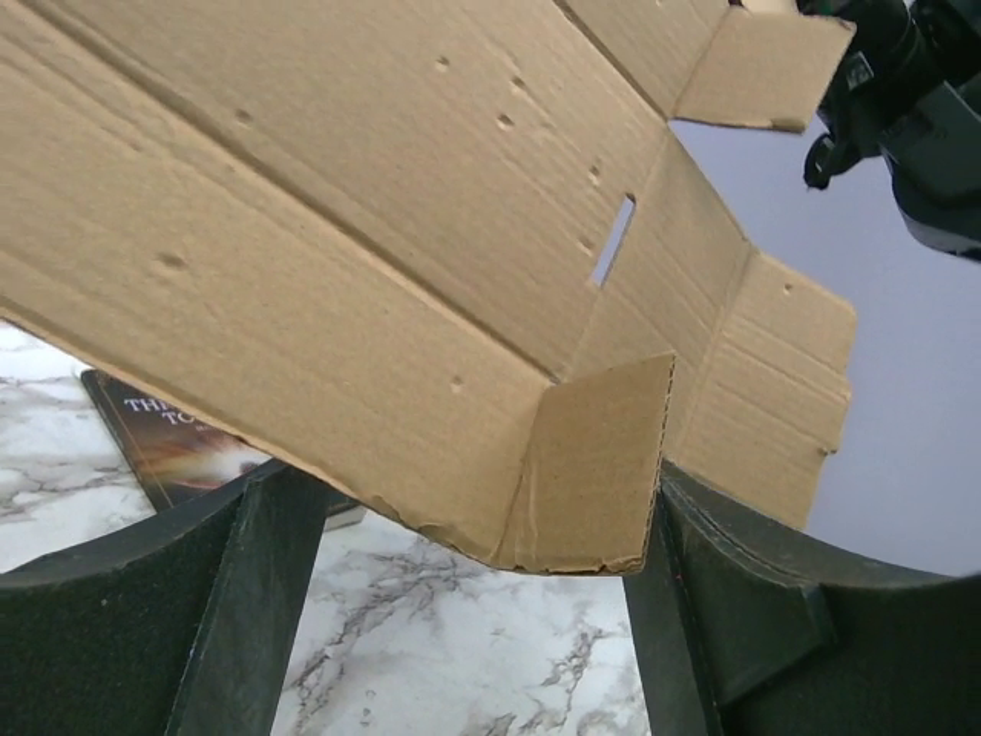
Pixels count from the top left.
Q1. If the cardboard at pixel (x=318, y=221) were dragged vertically to the bottom of the photo, would the bottom-left quarter contain it? Answer in JSON.
A1. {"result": "yes"}

Q2. Suppose a sheet of paper hides the photo's left half. Would most of the dark paperback book at pixel (x=181, y=459) be hidden? Answer in JSON.
A2. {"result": "yes"}

